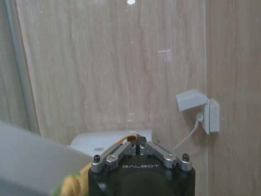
The depth gap between point (235, 100) and the farther point (29, 21) is 42.0 centimetres.
Point (163, 88) is at a depth of 71.0 centimetres.
The image puts point (178, 139) at a depth of 73.6 centimetres.
Point (185, 87) sits 68.8 centimetres from the camera.
